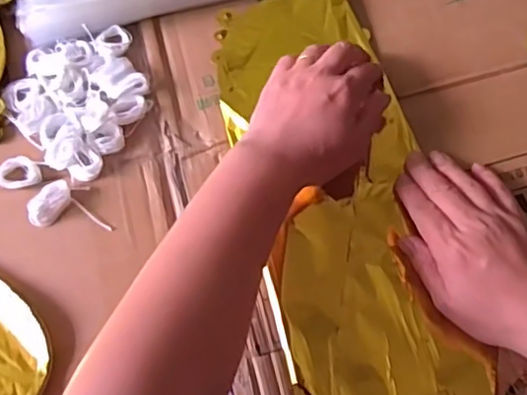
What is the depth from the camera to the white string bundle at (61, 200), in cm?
43.6
